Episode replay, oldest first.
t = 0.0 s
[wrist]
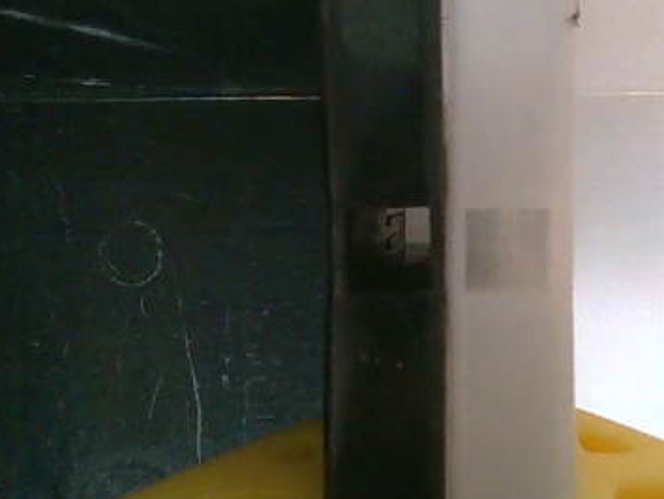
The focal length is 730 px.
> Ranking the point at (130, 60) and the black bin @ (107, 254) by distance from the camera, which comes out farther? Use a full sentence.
Looking at the point at (130, 60) and the black bin @ (107, 254), the one further back is the black bin @ (107, 254).
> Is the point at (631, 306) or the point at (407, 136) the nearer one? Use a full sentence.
Of the point at (407, 136) and the point at (631, 306), the one nearer the lens is the point at (407, 136).
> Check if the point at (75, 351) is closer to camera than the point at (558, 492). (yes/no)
No.
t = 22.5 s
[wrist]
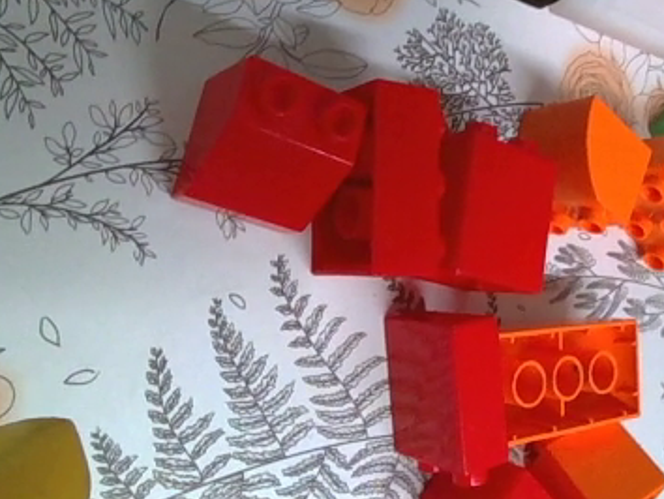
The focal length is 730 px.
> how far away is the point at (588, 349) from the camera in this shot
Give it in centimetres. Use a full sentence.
The z-distance from the camera to the point at (588, 349) is 22.9 cm.
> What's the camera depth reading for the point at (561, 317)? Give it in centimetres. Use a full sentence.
Along the camera's viewing axis, the point at (561, 317) is 24.7 cm out.
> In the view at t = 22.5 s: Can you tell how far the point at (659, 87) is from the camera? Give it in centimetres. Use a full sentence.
The point at (659, 87) has a depth from the camera of 27.7 cm.
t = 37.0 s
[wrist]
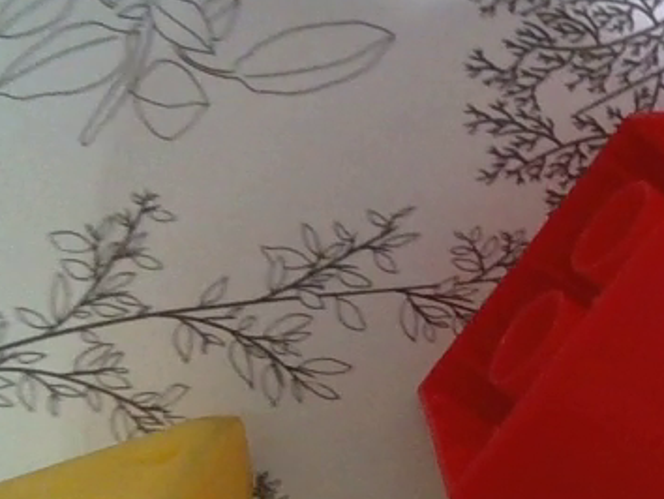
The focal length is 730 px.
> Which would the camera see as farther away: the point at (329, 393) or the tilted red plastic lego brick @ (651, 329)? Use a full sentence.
From the camera's viewpoint, the farther of the point at (329, 393) and the tilted red plastic lego brick @ (651, 329) is the point at (329, 393).
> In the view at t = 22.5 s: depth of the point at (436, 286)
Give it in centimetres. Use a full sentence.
The distance between the lens and the point at (436, 286) is 22.0 cm.
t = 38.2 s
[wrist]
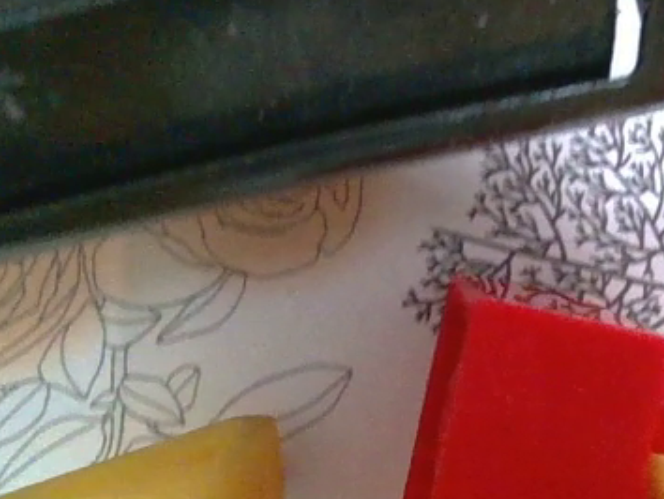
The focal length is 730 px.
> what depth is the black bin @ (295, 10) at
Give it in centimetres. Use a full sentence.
The estimated depth of the black bin @ (295, 10) from the camera is 5.7 cm.
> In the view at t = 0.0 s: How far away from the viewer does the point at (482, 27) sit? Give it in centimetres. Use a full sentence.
Seen from the camera, the point at (482, 27) lies at a depth of 6.3 cm.
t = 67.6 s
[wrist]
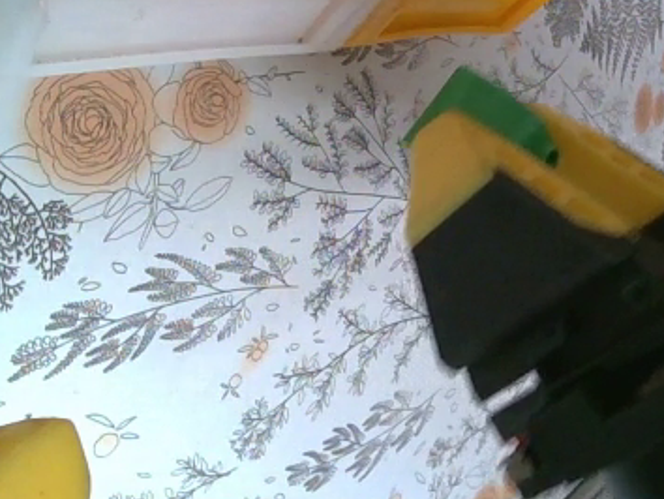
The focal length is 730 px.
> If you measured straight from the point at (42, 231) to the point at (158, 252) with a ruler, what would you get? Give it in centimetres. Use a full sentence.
The distance separating the point at (42, 231) and the point at (158, 252) is roughly 4.0 cm.
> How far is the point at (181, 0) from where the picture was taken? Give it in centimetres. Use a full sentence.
The estimated depth of the point at (181, 0) from the camera is 18.3 cm.
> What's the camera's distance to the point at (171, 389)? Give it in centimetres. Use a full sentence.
The point at (171, 389) has a depth from the camera of 26.7 cm.
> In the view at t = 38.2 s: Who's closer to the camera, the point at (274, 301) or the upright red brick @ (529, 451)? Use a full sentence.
Of the upright red brick @ (529, 451) and the point at (274, 301), the one nearer the lens is the upright red brick @ (529, 451).
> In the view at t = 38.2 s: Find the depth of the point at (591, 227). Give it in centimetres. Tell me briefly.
The depth of the point at (591, 227) is 9.6 cm.
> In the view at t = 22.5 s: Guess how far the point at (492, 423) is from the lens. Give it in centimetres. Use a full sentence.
Measured from the camera, the point at (492, 423) is 19.0 cm away.
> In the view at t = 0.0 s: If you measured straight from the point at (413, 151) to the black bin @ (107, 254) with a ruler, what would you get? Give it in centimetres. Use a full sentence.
The straight-line distance between the point at (413, 151) and the black bin @ (107, 254) is 9.3 cm.
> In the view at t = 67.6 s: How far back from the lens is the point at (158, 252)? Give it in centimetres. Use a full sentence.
The distance between the lens and the point at (158, 252) is 25.1 cm.
